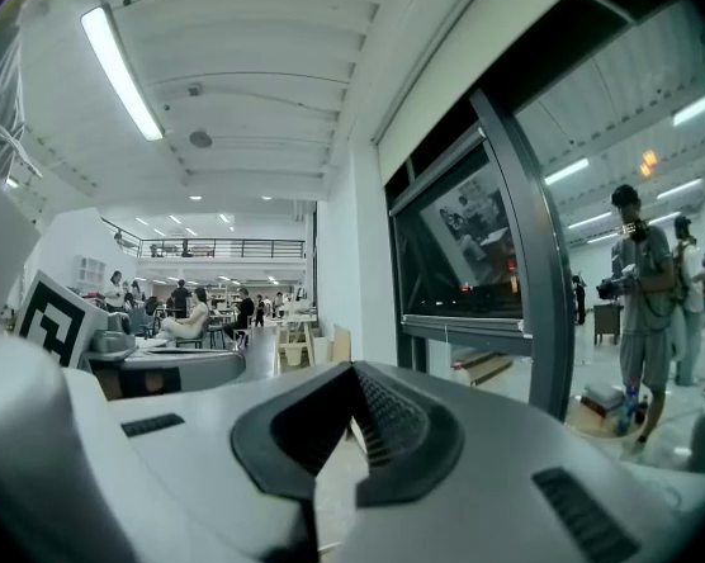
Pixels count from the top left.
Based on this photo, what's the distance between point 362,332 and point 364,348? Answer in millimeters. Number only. 100
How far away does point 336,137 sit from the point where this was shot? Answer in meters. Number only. 1.563
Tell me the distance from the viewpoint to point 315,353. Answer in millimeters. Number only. 2207
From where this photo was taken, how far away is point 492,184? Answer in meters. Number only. 0.589
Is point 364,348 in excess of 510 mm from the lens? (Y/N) Y
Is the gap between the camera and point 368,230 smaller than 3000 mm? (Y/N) Y
